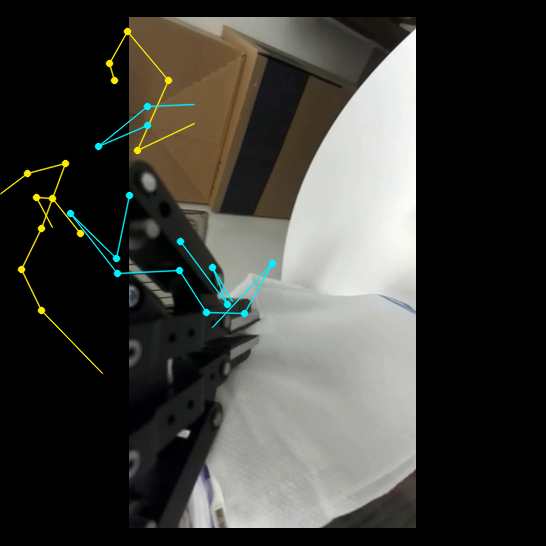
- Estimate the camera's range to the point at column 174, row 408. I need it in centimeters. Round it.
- 9 cm, roughly.
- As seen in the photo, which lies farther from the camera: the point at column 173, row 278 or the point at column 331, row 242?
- The point at column 331, row 242 is farther.
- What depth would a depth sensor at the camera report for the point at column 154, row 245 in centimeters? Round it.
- It's about 9 cm away.
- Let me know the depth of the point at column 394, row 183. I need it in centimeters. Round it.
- I'd say 49 cm.
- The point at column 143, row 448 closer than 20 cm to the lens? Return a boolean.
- true
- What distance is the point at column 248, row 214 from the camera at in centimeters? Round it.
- It's 127 cm away.
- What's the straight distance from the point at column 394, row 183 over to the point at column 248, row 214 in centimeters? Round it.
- Just about 85 cm.
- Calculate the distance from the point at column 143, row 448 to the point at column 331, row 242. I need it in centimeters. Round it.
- It's about 58 cm.
